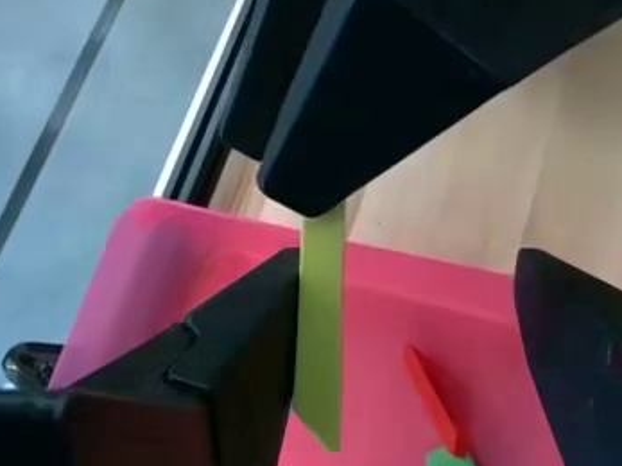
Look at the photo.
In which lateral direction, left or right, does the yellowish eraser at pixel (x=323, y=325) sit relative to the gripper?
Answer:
Left
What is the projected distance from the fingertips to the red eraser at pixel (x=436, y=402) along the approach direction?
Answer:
110 millimetres
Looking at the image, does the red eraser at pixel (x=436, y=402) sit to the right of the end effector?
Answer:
Yes
